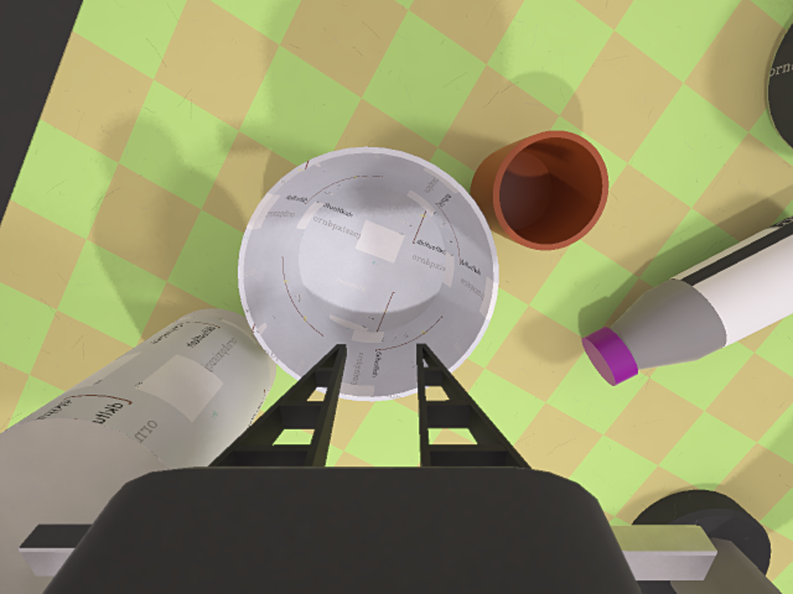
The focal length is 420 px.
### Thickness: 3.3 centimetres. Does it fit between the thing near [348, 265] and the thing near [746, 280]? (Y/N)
Y

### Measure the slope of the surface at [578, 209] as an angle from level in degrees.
89

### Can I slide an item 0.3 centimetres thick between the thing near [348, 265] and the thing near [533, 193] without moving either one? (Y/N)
Y

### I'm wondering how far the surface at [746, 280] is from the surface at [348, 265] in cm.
20.0

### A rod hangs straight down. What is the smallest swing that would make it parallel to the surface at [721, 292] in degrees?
50

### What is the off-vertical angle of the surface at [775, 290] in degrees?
77

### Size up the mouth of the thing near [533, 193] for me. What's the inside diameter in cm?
4.4

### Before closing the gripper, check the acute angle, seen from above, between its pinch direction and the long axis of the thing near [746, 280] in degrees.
28

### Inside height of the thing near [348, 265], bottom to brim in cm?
5.3

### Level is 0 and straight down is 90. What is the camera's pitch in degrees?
75

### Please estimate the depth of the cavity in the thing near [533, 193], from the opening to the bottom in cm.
5.1

